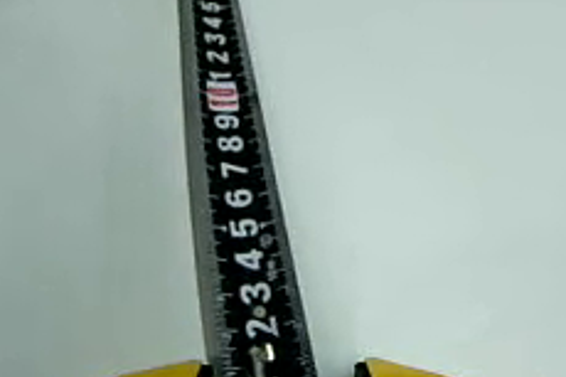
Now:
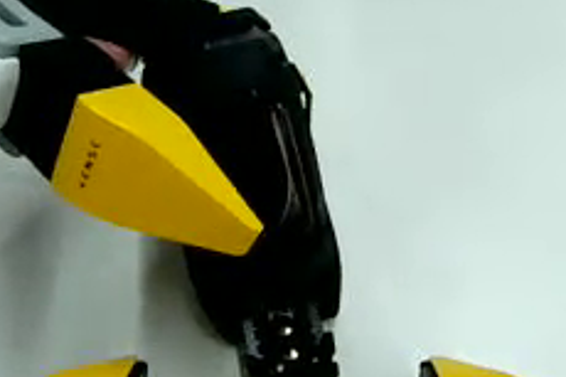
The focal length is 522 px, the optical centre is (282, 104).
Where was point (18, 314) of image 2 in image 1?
out of view
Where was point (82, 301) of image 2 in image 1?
out of view
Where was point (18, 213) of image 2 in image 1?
out of view
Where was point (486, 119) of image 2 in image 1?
out of view
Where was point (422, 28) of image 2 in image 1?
out of view
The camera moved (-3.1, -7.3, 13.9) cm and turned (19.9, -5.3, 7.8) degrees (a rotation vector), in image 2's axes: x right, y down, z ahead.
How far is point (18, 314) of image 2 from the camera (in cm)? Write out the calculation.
Match in image 1: out of view, so can't triangulate
Depth ≈ 18.4 cm
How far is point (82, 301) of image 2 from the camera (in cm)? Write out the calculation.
Match in image 1: out of view, so can't triangulate
Depth ≈ 18.6 cm
